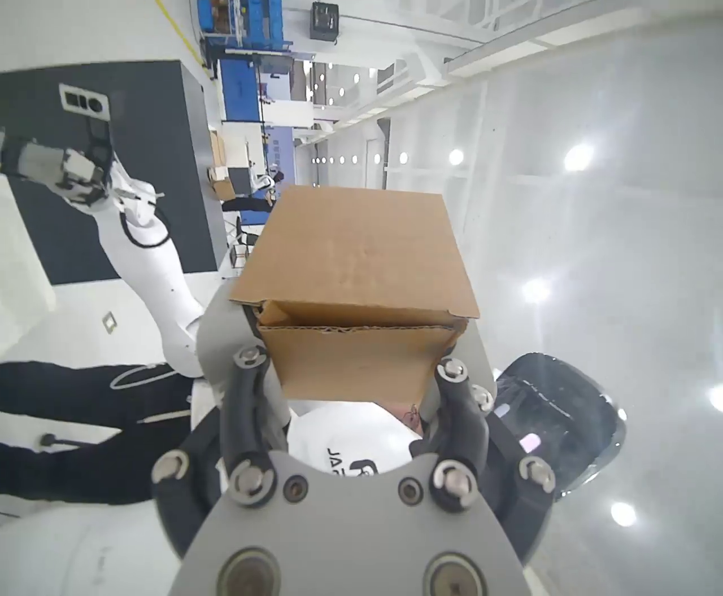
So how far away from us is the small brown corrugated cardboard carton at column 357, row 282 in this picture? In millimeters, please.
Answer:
95
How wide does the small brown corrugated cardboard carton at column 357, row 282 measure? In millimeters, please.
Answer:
85
